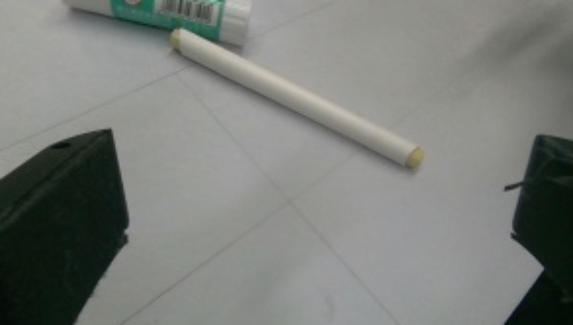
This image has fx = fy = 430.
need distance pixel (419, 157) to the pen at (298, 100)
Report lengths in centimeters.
Around 7.1 centimeters.

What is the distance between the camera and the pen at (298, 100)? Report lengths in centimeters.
22.7 centimeters or so.

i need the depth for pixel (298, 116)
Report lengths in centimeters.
The camera is 23.0 centimeters from pixel (298, 116).

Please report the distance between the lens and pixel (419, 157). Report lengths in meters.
Roughly 0.223 meters.

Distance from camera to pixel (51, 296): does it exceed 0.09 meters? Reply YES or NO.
NO.

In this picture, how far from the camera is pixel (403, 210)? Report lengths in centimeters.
21.3 centimeters.

